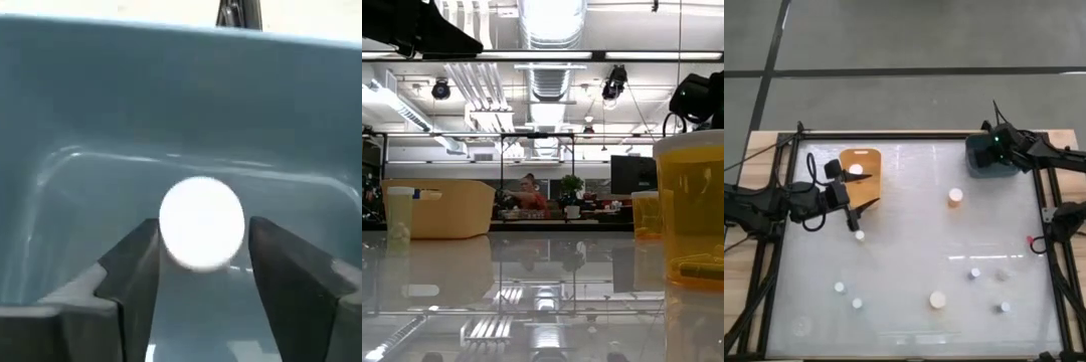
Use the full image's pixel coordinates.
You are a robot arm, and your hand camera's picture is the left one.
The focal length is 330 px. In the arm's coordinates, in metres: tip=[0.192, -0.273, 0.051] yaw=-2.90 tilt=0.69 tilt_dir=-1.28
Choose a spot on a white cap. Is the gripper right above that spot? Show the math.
White cap: pixel (202, 223)
Spot straight below the gripper: (211, 234)
Error right in the picture ~ -0.004 m
Error up in the picture ~ 0.002 m
Picture right, in the arm's axes = (cos(yaw), sin(yaw)) = (cos(-2.90), sin(-2.90)) = (-0.971, -0.239)
Picture up, in the arm's axes = (-sin(yaw), cos(yaw)) = (0.239, -0.971)
Move = error right * picture right + error up * picture up = -0.004 * (-0.971, -0.239) + 0.002 * (0.239, -0.971) = (0.004, -0.001) m
New position = tip + move = (0.192, -0.273) + (0.004, -0.001) = (0.196, -0.274) m
Distance to move = sqrt(0.004**2 + (-0.001)**2) = 0.004 m
Lined up (within 0.02 m)? 0.004 < 0.02, so yes
